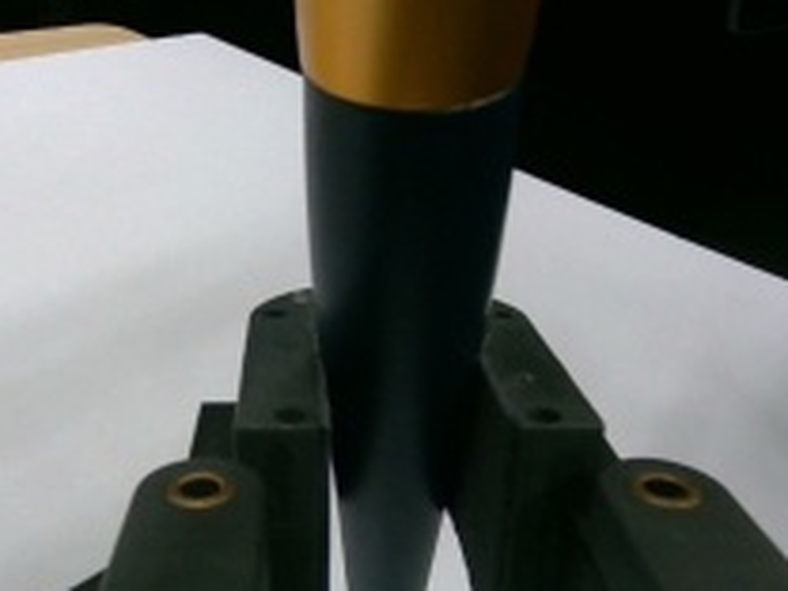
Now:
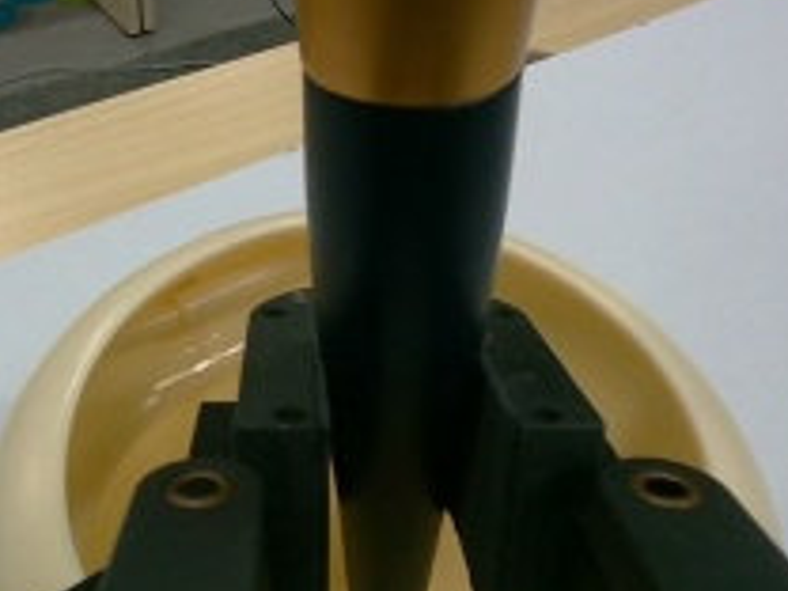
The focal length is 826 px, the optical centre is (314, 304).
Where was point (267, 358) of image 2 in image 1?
on the gripper
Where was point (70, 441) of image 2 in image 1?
out of view
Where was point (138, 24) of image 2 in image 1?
out of view
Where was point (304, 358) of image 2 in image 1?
on the gripper
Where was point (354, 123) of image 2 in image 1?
on the gripper
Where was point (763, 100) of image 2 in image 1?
[53, 112]
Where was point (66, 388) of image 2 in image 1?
out of view
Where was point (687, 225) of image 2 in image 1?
out of view
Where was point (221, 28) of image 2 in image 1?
out of view
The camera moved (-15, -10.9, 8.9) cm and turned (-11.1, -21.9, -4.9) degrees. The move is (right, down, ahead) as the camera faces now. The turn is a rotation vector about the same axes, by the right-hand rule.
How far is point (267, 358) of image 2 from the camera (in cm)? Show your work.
Match in image 1: it moves with the camera, so can't triangulate
Estimated depth ≈ 8.8 cm
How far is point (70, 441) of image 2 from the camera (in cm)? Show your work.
Match in image 1: out of view, so can't triangulate
Estimated depth ≈ 10.1 cm
